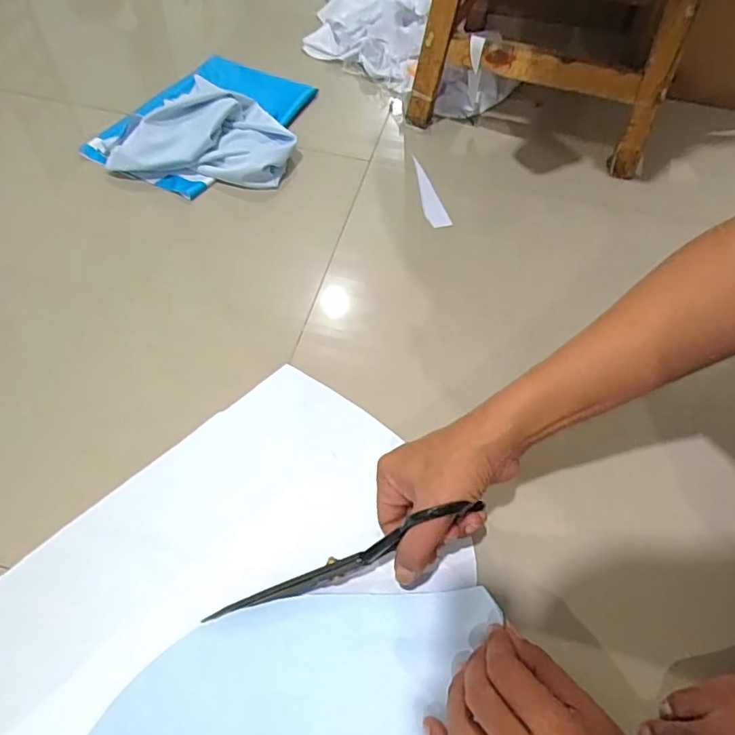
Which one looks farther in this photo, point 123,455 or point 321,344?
point 321,344

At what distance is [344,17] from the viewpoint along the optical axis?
887mm

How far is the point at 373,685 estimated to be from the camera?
1.288 ft

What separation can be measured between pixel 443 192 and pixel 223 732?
0.618 m

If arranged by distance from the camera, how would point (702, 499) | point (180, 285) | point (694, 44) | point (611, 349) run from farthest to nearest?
point (694, 44) > point (180, 285) > point (702, 499) > point (611, 349)

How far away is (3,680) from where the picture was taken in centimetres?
37.3

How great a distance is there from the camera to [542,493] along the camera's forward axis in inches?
18.71

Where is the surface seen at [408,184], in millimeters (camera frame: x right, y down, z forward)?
(54, -241, 708)

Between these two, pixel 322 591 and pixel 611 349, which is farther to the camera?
pixel 322 591

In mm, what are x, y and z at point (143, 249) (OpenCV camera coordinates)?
(-252, -133, 605)

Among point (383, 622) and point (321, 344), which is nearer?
point (383, 622)

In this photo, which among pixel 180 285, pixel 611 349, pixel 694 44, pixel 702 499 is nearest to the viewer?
pixel 611 349

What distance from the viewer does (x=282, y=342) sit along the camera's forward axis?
602 mm

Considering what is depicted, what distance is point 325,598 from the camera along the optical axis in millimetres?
414

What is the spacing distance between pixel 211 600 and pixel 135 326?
0.281m

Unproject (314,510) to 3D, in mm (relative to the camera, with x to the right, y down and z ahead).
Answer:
(-45, 123, 464)

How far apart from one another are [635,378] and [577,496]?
148 mm

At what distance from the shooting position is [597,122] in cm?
83.1

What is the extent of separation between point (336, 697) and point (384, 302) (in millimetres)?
377

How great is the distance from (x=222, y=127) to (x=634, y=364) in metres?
0.601

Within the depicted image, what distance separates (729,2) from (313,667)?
0.938m

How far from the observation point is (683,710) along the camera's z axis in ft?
1.243

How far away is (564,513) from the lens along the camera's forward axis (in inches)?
18.45
